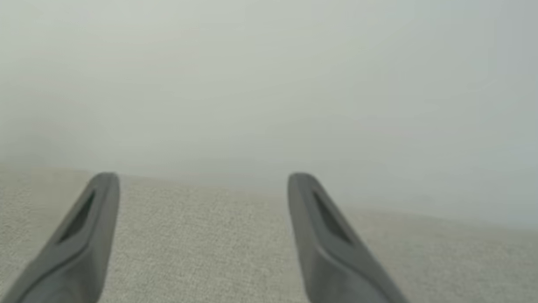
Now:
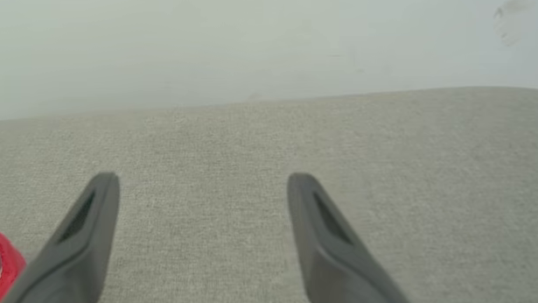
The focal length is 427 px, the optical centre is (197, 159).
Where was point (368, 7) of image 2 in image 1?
out of view
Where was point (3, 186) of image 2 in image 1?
[158, 278]
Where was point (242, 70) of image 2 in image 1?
[416, 168]
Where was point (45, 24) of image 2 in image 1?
[208, 84]
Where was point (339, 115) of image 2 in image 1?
out of view
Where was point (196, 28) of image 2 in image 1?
[372, 114]
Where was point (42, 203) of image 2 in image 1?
out of view
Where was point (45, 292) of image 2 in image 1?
on the gripper
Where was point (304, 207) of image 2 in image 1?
on the gripper
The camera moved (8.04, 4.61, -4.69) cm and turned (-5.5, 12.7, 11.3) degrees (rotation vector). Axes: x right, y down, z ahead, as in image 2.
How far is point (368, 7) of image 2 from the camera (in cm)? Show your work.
Match in image 1: out of view, so can't triangulate
Estimated depth ≈ 57.5 cm
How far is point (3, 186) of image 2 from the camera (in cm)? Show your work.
Match in image 1: (158, 278)
Lens distortion: small
With the camera's turn undone = (158, 278) rotated by (5.5, -12.7, -11.3) degrees = (83, 254)
Disparity in x = 83 - 3 = 80 px
Pixels from centre = 83 - 197 = -114 px
Depth = (focal length * move right - pixels from centre * move ahead) / disparity = (427 * 8.04 - (-114) * (-4.69)) / 80 = (3433.08 - 534.66) / 80 = 2898.42 / 80 = 36.2 cm
